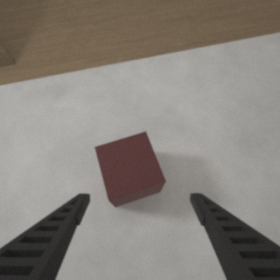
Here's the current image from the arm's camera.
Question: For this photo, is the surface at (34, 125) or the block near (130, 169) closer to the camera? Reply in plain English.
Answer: The block near (130, 169) sits closer.

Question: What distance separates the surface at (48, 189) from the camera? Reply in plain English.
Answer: Depth: 224 millimetres.

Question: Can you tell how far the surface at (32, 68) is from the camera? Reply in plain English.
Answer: Estimated at 1274 millimetres.

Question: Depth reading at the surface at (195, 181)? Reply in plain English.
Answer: It's roughly 229 millimetres from the lens.

